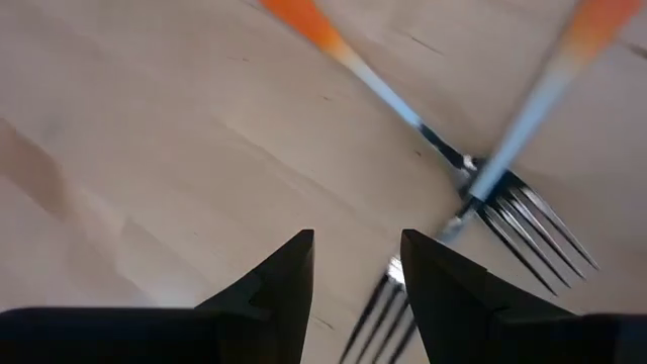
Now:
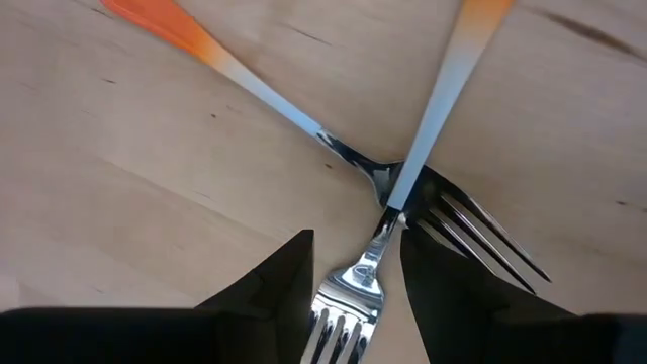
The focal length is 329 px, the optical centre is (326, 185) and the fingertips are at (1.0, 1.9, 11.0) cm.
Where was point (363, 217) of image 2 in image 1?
[440, 203]
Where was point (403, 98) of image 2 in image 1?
[496, 104]
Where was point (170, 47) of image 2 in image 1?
[301, 38]
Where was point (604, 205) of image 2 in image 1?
out of view
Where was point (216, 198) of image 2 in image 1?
[313, 169]
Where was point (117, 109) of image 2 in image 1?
[246, 84]
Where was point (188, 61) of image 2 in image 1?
[313, 51]
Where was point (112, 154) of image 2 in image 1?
[232, 120]
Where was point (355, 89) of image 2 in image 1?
[455, 92]
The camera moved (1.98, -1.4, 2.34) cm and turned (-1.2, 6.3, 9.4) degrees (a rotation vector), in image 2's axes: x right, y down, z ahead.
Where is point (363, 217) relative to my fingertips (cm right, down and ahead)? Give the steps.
Match in image 1: (440, 203)
Lens distortion: small
With the camera's turn undone = (440, 203) rotated by (1.2, -6.3, -9.4) degrees = (402, 180)
Parallax in x = 402 - 363 = 39 px
Pixels from centre = 402 - 326 = 76 px
Depth = (focal length · move right - pixels from centre · move ahead) / parallax = (329 · 1.98 - 76 · 2.34) / 39 = (651.42 - 177.84) / 39 = 473.58 / 39 = 12.1 cm
Right of the camera = (x - centre x) · depth / focal length = (363 - 326) · 12.1 / 329 = 1.4 cm
Down from the camera = (y - centre y) · depth / focal length = (217 - 185) · 12.1 / 329 = 1.2 cm
Offset = (right, down, depth) - fingertips = (1.4, 1.2, 12.1) - (1.0, 1.9, 11.0) = (0.4, -0.7, 1.1) cm
If I closed now, would that point be between the fingertips? maybe
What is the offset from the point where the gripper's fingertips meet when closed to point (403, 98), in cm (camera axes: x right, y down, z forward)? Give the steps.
Match in image 1: (496, 104)
Lens distortion: small
With the camera's turn undone = (496, 104) rotated by (1.2, -6.3, -9.4) degrees = (438, 78)
Parallax in x = 438 - 403 = 35 px
Pixels from centre = 438 - 326 = 112 px
Depth = (focal length · move right - pixels from centre · move ahead) / parallax = (329 · 1.98 - 112 · 2.34) / 35 = (651.42 - 262.08) / 35 = 389.34 / 35 = 11.1 cm
Right of the camera = (x - centre x) · depth / focal length = (403 - 326) · 11.1 / 329 = 2.6 cm
Down from the camera = (y - centre y) · depth / focal length = (98 - 185) · 11.1 / 329 = -2.9 cm
Offset = (right, down, depth) - fingertips = (2.6, -2.9, 11.1) - (1.0, 1.9, 11.0) = (1.6, -4.8, 0.1) cm
If I closed now, would that point be between the fingertips? no
